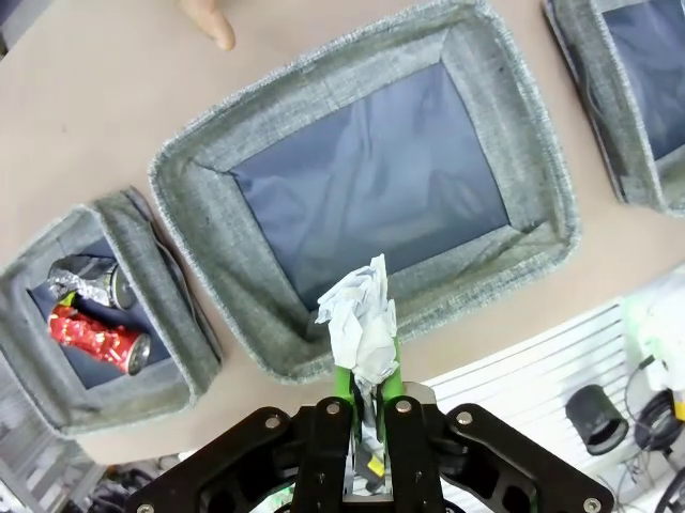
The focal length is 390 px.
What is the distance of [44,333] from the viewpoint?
413 millimetres

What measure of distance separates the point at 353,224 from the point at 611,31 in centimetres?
32.8

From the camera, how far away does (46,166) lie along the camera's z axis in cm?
35.3

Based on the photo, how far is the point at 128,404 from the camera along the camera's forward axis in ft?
1.34

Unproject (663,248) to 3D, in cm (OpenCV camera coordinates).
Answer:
(35.5, -1.6, 33.1)

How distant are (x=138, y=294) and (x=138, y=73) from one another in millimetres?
221

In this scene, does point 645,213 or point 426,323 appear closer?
point 426,323

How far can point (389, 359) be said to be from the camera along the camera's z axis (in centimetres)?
12.3

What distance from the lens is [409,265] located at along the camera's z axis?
1.161 ft

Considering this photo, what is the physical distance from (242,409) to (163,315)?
168 millimetres

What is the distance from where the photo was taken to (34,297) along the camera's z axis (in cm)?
39.7

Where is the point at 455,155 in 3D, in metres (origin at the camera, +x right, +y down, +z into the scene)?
(0.095, -0.093, 0.320)

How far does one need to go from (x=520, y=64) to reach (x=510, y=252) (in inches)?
6.19

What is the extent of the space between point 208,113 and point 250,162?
9.1cm

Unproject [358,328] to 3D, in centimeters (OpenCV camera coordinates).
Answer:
(0.4, 2.1, 12.4)

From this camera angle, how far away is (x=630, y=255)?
1.107 feet

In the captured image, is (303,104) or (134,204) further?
(134,204)

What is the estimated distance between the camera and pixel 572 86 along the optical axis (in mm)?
295

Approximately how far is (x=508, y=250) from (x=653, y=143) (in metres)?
0.21

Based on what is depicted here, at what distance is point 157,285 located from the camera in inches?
12.95

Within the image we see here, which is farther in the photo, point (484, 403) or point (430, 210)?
point (484, 403)

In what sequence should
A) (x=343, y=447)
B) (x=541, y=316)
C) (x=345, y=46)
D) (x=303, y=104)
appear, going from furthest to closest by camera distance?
(x=541, y=316), (x=303, y=104), (x=345, y=46), (x=343, y=447)

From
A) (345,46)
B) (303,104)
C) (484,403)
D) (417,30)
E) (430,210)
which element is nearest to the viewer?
(345,46)
